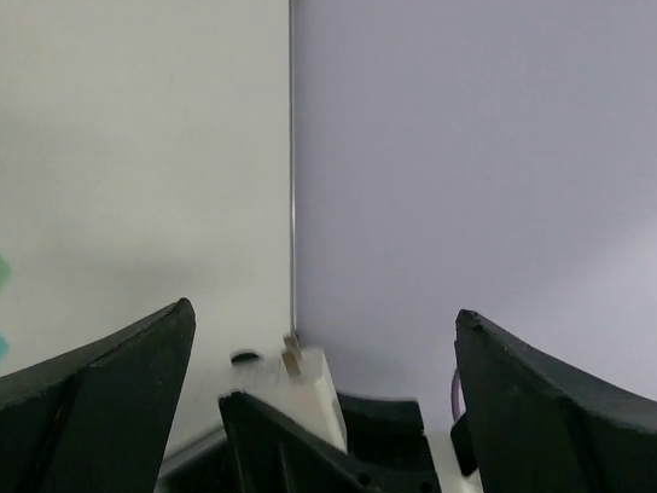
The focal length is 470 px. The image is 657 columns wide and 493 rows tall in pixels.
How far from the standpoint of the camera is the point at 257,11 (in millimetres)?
686

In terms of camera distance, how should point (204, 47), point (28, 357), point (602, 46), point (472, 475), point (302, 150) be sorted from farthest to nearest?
point (302, 150)
point (602, 46)
point (204, 47)
point (28, 357)
point (472, 475)

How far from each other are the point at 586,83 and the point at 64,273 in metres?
0.72

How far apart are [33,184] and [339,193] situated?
532 mm

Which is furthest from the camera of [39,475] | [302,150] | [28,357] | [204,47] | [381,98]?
[302,150]

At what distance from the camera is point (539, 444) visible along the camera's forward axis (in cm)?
8.4

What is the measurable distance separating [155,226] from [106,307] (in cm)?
9.9

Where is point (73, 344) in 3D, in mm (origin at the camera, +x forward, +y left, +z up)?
(396, 213, -82)

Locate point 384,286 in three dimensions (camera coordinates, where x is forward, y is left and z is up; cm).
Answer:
(80.8, -9.7, -7.0)

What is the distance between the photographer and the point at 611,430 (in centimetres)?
6.1

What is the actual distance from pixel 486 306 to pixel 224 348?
0.41 meters

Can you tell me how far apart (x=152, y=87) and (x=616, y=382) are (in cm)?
73.6

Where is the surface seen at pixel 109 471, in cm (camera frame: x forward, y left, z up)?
(9.7, 4.5, -4.7)

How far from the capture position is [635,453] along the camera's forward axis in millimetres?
56

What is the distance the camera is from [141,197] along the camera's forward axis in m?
0.47

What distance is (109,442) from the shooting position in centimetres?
9.7

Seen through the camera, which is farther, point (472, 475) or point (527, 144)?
point (527, 144)

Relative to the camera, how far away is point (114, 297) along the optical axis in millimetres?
438

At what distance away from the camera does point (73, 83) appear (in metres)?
0.40

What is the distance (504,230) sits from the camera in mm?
737

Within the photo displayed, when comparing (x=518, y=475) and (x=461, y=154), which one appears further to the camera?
(x=461, y=154)

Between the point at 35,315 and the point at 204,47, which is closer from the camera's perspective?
the point at 35,315
